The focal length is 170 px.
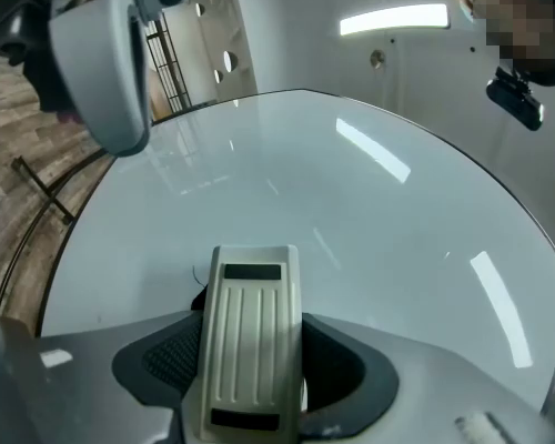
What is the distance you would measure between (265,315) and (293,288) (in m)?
0.021

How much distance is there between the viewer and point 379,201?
199 millimetres

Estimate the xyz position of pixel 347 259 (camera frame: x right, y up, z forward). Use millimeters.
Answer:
(64, -33, 146)

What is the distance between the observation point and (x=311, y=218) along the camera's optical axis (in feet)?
0.595

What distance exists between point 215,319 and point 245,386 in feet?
0.124

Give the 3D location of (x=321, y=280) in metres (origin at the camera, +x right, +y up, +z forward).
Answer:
(0.037, -0.047, 0.133)

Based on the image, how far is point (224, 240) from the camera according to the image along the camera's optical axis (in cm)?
16.1

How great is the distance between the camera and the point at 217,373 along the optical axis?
60 millimetres

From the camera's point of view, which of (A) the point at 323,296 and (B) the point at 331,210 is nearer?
(A) the point at 323,296

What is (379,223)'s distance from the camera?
174 millimetres

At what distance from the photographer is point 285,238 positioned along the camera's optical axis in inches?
6.38

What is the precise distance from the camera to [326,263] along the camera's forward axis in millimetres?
143

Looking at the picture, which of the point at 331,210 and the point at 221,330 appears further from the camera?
the point at 331,210

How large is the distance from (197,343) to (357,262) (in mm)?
139

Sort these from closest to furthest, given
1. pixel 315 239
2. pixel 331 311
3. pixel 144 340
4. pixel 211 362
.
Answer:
pixel 144 340, pixel 211 362, pixel 331 311, pixel 315 239

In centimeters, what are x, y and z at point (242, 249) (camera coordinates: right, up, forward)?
(-2.1, -1.6, 9.7)

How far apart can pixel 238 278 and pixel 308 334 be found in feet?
0.158

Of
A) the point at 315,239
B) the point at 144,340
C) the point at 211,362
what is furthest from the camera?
the point at 315,239

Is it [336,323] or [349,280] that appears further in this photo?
[349,280]

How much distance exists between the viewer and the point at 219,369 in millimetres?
62

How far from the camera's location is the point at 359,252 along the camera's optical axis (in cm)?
15.1

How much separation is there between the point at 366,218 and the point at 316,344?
0.151 m

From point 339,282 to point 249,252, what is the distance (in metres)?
0.083
